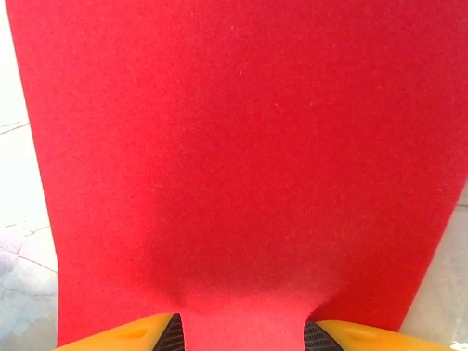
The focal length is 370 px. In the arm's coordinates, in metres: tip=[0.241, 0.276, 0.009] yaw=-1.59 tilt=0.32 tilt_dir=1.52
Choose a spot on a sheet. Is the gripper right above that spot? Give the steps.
Sheet: at (266, 136)
Where the gripper would land: (251, 325)
Offset right in the image ≈ 0.004 m
Offset up in the image ≈ 0.051 m
Image right, in the arm's axes = (cos(yaw), sin(yaw)) = (cos(-1.59), sin(-1.59)) = (-0.019, -1.000)
Image up, in the arm's axes = (-sin(yaw), cos(yaw)) = (1.000, -0.019)
Move = offset right · image right + offset up · image up = 0.004 · (-0.019, -1.000) + 0.051 · (1.000, -0.019) = (0.051, -0.005) m
New position = tip + move = (0.241, 0.276) + (0.051, -0.005) = (0.292, 0.271) m
Distance to move = √(0.051² + (-0.005)²) = 0.051 m
Lined up (within 0.02 m)? 0.051 ≥ 0.02, so no
